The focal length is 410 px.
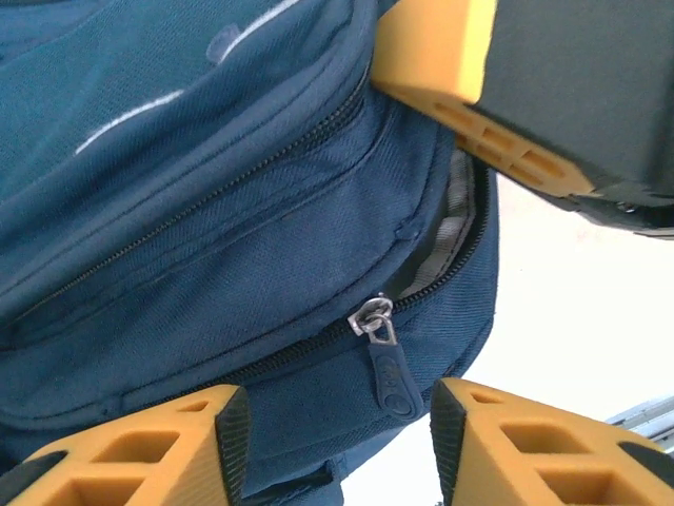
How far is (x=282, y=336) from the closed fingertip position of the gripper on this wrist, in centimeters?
2.9

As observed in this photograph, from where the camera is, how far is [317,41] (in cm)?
9.6

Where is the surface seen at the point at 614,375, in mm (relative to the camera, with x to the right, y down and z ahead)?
(203, 90, 293)

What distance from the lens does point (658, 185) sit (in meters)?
0.077

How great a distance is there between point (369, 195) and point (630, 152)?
0.192 ft

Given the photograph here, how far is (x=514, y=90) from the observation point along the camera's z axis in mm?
81

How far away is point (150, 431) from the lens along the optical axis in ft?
0.234

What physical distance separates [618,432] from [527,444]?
1.4 centimetres

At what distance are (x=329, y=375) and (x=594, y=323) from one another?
0.849ft

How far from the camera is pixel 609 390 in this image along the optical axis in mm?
290

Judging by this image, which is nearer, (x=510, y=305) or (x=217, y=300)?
(x=217, y=300)

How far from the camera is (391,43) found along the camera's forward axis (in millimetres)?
101

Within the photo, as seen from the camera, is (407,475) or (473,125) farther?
(407,475)

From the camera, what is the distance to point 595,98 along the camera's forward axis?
0.077 metres

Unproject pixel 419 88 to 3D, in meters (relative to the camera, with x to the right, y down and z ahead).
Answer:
(0.020, -0.036, 0.092)

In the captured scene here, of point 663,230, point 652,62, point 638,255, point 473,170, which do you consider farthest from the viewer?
point 638,255

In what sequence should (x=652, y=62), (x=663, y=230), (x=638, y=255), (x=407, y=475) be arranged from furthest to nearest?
(x=638, y=255) > (x=407, y=475) > (x=663, y=230) > (x=652, y=62)

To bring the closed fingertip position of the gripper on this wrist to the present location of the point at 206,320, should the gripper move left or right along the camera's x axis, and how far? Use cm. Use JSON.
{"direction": "left", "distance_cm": 3.6}

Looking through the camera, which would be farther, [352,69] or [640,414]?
[640,414]

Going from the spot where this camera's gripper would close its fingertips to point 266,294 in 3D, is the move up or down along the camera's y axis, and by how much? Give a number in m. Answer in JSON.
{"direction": "up", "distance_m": 0.022}

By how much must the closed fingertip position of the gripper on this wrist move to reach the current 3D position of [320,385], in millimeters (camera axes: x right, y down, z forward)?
(-5, 9, 37)

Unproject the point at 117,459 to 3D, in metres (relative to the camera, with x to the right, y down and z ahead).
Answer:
(-0.036, 0.035, 0.068)

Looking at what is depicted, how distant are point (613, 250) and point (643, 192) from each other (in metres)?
0.284

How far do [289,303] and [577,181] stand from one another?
7.6cm

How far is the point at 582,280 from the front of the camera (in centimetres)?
30.7

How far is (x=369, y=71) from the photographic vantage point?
0.100m

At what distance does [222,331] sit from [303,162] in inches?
2.03
